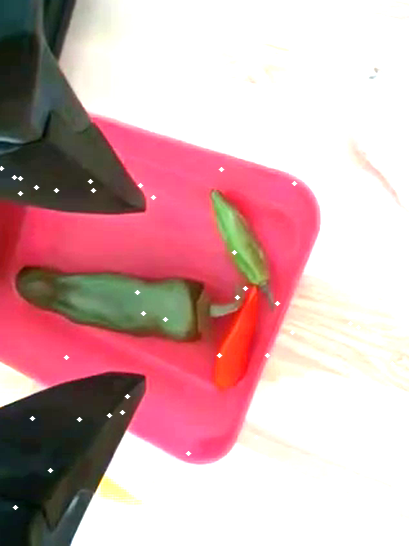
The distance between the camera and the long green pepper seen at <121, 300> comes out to 21.5cm.
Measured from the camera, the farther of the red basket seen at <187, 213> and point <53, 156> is the red basket seen at <187, 213>.
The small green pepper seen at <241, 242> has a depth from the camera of 21.9cm.
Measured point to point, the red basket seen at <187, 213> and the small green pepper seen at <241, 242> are 3.9cm apart.
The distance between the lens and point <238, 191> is 22.8cm.
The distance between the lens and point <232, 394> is 22.7cm.
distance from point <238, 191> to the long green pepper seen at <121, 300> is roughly 8.5cm
